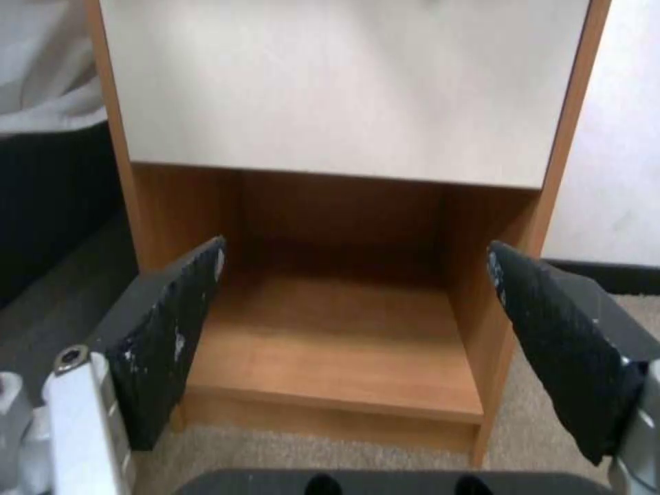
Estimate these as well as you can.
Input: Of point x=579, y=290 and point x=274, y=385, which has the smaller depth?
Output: point x=579, y=290
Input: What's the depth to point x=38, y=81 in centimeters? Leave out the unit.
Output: 26.8
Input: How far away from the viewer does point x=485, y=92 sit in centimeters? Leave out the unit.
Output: 25.4
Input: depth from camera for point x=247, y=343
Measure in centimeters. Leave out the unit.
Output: 48.2
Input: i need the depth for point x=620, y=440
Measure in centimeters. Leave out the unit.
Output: 7.4
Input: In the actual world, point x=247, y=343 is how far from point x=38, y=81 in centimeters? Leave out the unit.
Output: 31.7
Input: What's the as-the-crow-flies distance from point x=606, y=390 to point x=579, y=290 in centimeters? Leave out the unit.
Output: 2.0
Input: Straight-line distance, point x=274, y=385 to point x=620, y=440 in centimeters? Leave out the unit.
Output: 39.7
